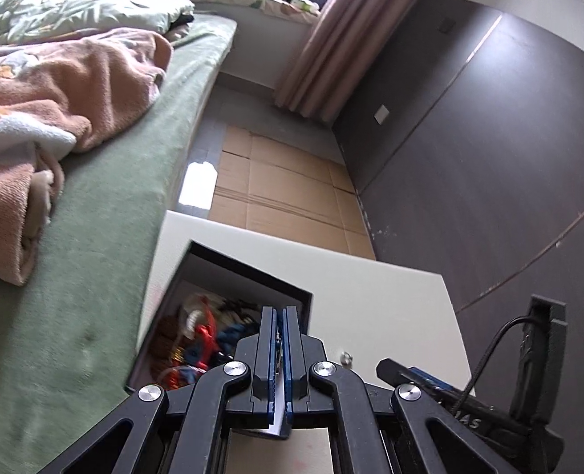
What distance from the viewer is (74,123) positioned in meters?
0.21

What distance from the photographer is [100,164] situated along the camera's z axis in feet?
0.82

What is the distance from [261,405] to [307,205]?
3.501 feet

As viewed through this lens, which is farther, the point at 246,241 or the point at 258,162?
the point at 258,162

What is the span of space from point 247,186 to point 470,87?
0.96m

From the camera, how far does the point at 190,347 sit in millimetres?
166

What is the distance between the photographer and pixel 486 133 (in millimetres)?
695

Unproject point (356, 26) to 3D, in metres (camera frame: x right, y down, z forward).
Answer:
(0.354, -1.106, 1.094)

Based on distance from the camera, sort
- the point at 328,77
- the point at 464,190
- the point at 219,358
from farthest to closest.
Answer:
the point at 328,77, the point at 464,190, the point at 219,358

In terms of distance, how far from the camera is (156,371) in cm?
15.5

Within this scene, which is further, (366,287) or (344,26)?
(344,26)

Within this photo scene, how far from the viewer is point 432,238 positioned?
0.86 meters

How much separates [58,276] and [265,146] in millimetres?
1183

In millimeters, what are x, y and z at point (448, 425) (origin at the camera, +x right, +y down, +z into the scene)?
(39, 45, 46)

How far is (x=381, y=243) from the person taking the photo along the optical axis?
3.606 ft

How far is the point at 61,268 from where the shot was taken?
0.17 metres

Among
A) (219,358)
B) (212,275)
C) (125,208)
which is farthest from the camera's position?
(125,208)

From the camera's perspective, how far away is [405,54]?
1119 mm

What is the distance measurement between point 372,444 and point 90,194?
0.990 ft

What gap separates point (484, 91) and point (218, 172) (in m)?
1.06

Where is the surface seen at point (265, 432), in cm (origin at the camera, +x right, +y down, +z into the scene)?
(-1.5, 11.9, 13.5)

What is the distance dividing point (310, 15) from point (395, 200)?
1123 mm

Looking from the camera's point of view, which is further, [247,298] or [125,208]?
[125,208]
